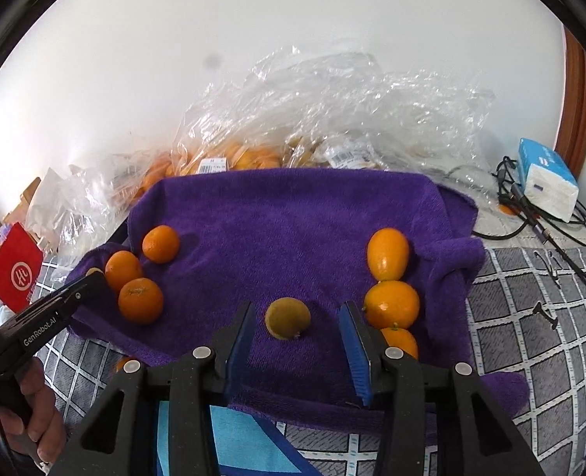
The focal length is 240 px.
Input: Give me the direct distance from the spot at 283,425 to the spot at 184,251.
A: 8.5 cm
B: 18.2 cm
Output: B
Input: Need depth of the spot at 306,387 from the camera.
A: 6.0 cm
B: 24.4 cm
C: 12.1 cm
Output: C
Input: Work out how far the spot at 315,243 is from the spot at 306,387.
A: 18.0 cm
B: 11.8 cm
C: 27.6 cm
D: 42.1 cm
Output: B
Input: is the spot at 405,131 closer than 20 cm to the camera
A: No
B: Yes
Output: A
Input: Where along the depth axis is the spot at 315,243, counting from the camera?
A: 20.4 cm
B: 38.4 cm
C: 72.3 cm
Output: A
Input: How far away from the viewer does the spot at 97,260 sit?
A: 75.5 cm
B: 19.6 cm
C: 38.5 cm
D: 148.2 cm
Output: B
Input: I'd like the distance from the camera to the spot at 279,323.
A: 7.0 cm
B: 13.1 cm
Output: B
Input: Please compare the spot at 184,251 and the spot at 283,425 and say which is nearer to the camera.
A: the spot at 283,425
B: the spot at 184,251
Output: A
